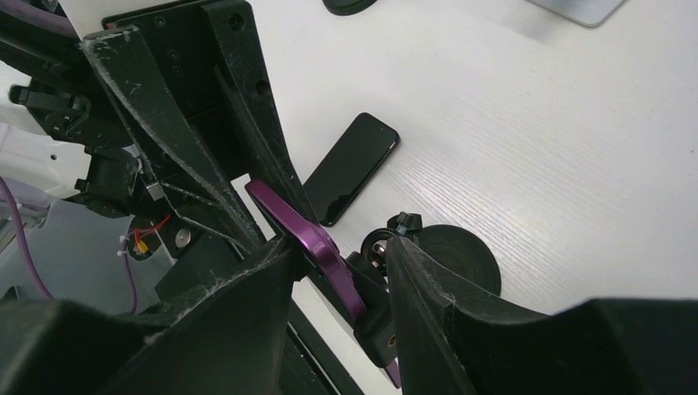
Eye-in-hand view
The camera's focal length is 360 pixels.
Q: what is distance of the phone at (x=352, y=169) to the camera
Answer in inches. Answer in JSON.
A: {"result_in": 17.4}
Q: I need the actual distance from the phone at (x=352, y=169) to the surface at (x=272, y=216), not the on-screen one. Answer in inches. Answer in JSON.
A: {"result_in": 11.7}
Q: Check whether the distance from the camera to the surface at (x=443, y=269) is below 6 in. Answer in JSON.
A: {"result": true}
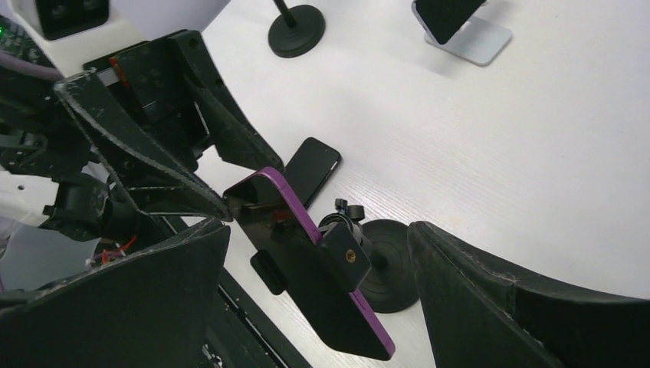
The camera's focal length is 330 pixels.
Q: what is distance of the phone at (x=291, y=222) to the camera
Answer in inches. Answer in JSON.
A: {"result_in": 7.5}
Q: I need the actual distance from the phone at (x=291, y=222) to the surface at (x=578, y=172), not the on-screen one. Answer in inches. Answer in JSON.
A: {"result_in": 14.1}
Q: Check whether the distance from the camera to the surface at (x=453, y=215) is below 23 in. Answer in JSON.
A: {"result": true}
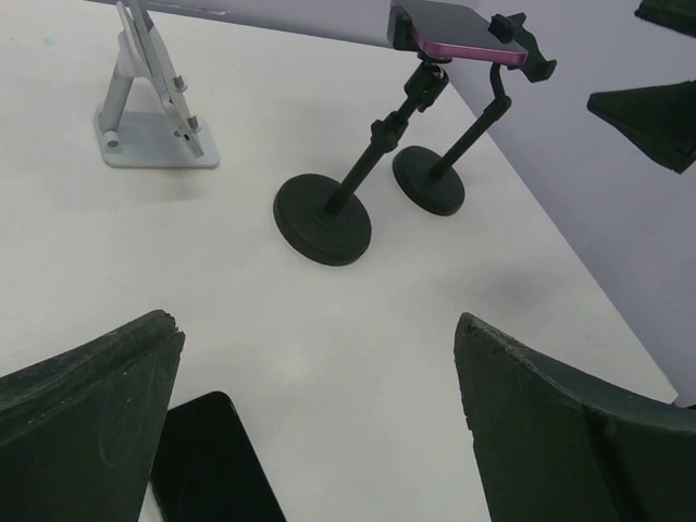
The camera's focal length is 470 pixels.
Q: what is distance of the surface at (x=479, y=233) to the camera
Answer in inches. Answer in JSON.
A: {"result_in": 25.6}
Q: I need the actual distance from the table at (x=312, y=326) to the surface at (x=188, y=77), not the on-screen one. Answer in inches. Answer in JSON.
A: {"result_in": 12.6}
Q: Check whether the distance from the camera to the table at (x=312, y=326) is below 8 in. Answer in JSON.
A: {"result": false}
